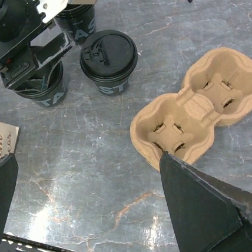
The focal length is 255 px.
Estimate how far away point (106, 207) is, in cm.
42.2
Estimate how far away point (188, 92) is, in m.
0.387
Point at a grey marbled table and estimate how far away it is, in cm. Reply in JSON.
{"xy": [95, 166], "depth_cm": 44.4}
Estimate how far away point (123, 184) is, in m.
0.428
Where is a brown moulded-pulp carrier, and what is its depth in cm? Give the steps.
Pixel: (201, 103)
Edge pixels: (144, 157), (251, 60)
Size in the image = sqrt((251 - 144)^2 + (157 - 60)^2) = 144 px
True size ≈ 21.6 cm
Depth = focal length * true size / size in the image = 255 * 21.6 / 144 = 38.2 cm
